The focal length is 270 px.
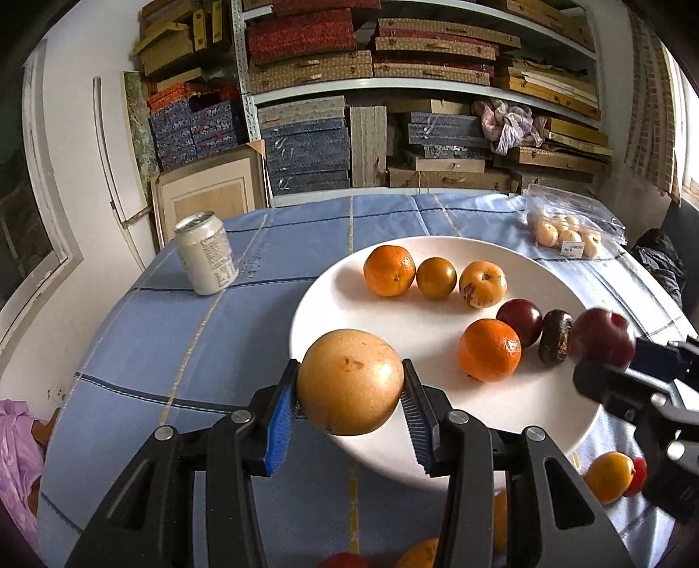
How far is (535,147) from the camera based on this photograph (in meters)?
0.882

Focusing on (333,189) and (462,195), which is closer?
(462,195)

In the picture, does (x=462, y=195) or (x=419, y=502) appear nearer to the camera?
(x=419, y=502)

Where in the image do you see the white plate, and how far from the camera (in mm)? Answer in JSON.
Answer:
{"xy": [332, 289], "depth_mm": 244}

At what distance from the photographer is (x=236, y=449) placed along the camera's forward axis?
2.42 inches

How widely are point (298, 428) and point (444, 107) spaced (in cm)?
132.8

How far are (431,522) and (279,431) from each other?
116 millimetres

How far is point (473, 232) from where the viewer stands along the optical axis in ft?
1.195

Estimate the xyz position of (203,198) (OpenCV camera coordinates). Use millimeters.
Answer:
(-689, -463, 1059)

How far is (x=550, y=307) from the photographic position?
20.6 centimetres

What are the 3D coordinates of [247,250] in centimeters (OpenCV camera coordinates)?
(-15.5, -7.1, 37.7)

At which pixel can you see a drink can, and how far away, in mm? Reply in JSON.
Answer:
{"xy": [205, 254], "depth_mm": 265}

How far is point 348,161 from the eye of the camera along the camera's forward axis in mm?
1118

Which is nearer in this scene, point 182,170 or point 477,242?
point 477,242

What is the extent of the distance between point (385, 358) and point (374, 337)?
13mm

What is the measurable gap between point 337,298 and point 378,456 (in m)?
0.150

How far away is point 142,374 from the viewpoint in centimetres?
20.1

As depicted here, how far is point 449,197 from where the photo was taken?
1.512 ft

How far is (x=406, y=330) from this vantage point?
0.224 metres

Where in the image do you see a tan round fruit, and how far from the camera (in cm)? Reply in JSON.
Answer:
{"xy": [349, 382], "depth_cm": 9.2}
